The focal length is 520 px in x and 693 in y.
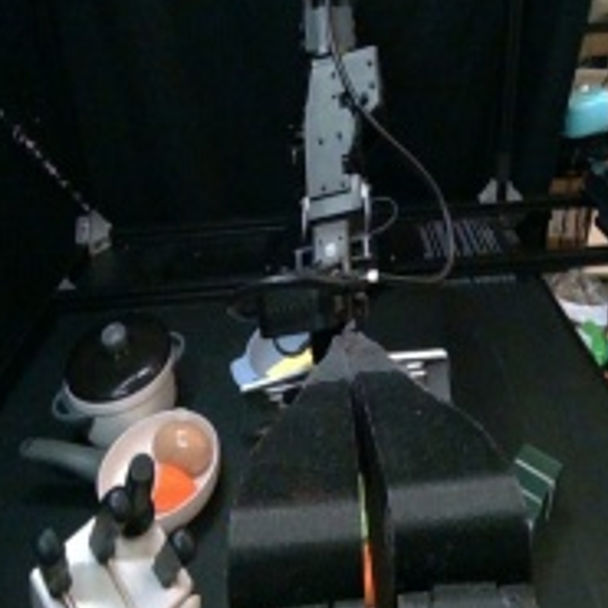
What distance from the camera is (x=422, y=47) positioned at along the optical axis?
841 millimetres

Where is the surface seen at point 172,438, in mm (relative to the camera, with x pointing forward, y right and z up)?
(502, -124, -96)

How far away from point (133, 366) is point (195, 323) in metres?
0.176

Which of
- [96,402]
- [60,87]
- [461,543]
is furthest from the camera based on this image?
[60,87]

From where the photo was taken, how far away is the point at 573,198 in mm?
893

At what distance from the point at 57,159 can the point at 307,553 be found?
2.855 feet

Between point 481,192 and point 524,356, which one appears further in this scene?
point 481,192

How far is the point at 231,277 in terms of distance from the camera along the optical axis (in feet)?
2.544

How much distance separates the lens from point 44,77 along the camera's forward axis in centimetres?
80.3

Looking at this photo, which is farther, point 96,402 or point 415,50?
point 415,50

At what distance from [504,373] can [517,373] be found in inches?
0.60

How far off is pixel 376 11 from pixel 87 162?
52.3cm

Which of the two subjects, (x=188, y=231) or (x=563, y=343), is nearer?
(x=563, y=343)

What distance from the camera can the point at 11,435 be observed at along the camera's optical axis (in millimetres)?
592

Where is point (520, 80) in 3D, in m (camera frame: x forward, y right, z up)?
(0.884, 0.387, 0.300)

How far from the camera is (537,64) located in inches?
33.97

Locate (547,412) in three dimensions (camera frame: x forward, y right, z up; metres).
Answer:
(0.541, 0.263, -0.088)

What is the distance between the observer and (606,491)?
466 mm

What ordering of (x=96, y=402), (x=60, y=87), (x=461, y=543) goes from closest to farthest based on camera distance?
1. (x=461, y=543)
2. (x=96, y=402)
3. (x=60, y=87)

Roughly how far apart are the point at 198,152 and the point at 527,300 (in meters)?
0.563

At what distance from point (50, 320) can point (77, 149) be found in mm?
248

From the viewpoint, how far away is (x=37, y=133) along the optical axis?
0.780 metres

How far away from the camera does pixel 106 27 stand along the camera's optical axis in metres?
0.825
